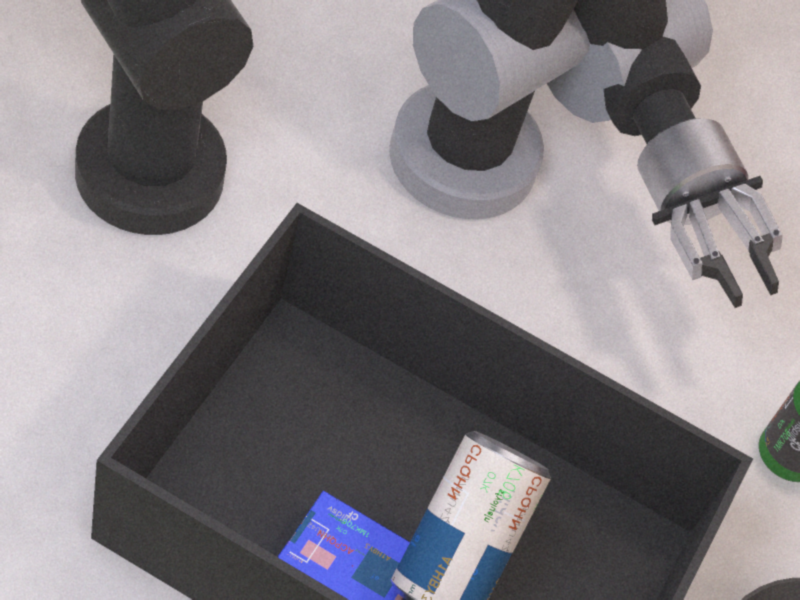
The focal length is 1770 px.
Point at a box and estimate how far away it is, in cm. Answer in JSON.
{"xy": [346, 551], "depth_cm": 125.7}
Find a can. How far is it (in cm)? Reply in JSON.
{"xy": [471, 523], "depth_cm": 119.1}
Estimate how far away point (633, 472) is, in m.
1.329
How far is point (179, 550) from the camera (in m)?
1.201
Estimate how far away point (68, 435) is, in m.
1.304
